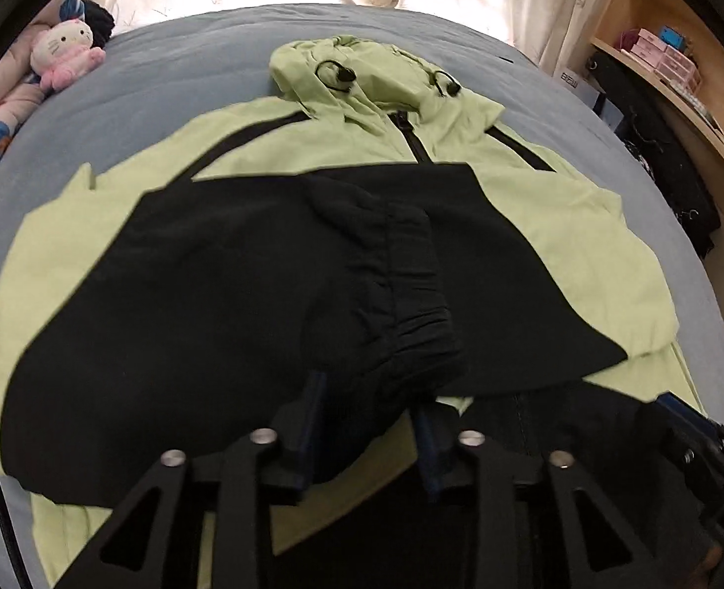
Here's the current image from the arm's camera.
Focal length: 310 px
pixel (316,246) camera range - 15 cm
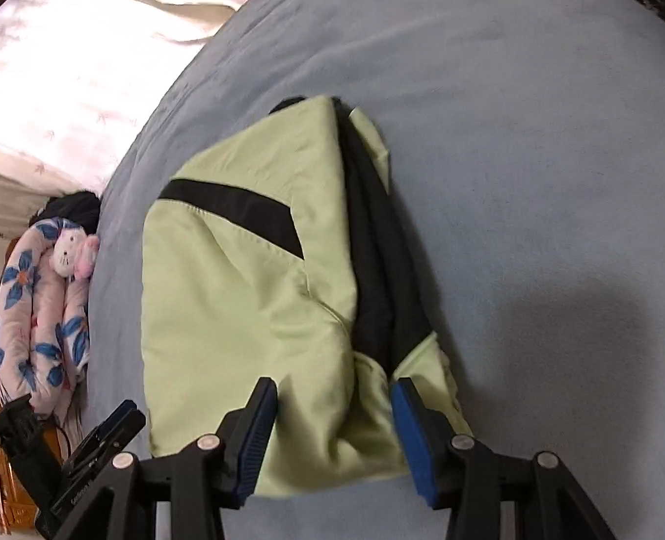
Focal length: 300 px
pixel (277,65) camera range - 34 cm
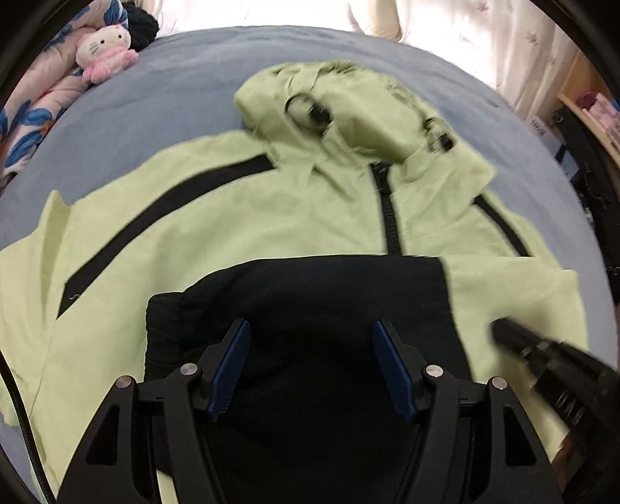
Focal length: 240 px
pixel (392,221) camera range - 17 cm
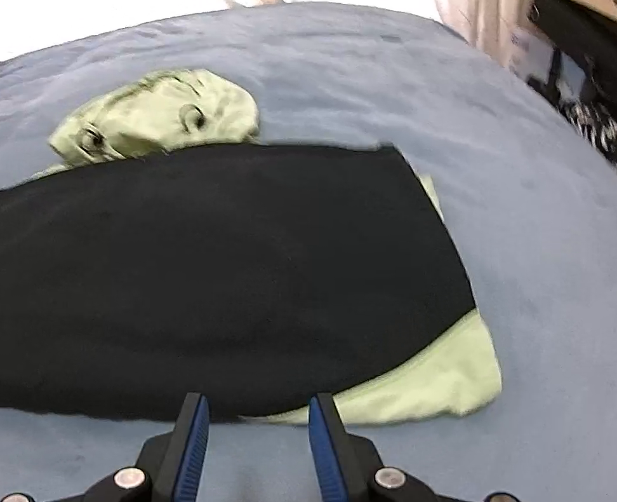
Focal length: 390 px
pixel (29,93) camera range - 64 cm
